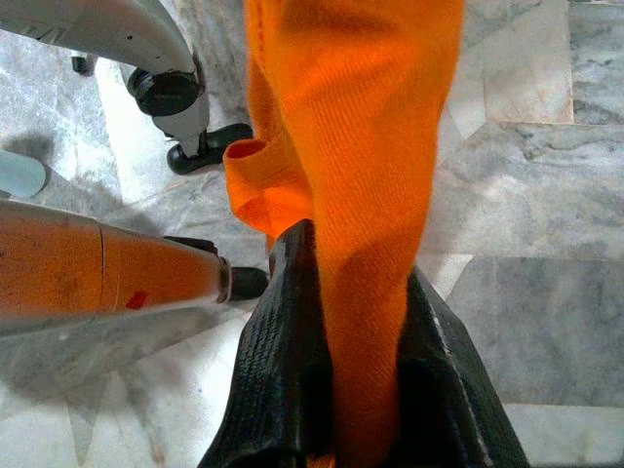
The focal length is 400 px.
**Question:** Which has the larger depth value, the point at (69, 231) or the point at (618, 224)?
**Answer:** the point at (618, 224)

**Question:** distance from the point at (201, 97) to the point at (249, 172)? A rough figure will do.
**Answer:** 48 centimetres

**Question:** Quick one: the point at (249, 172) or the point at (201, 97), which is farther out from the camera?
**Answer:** the point at (201, 97)

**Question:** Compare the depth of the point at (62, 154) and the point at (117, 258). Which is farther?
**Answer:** the point at (62, 154)

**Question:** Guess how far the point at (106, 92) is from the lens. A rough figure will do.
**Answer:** 87 centimetres

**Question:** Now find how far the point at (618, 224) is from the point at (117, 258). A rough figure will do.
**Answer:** 99 centimetres

